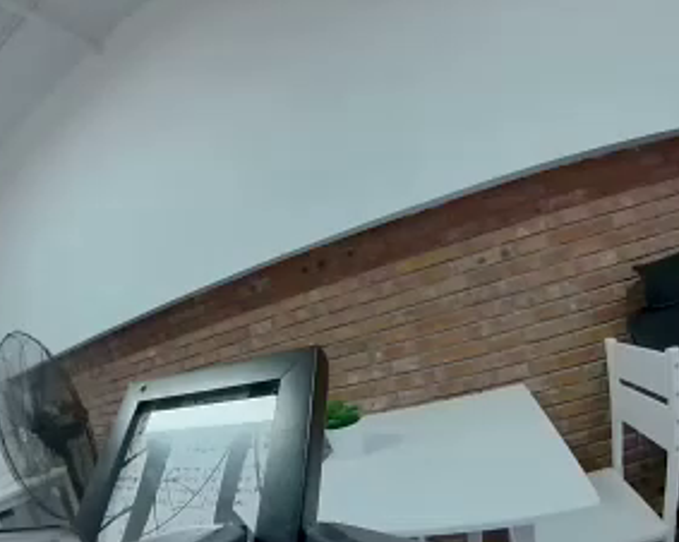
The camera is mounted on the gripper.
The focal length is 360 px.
### Could you estimate how far the point at (337, 125) is from the camera? [m] No need to be exact.
1.3 m

### How do the point at (248, 248) and the point at (39, 65) compare, which is closer to the camera?
The point at (248, 248)

### For this photo, is the point at (183, 135) or the point at (437, 51) closer to the camera?
The point at (437, 51)

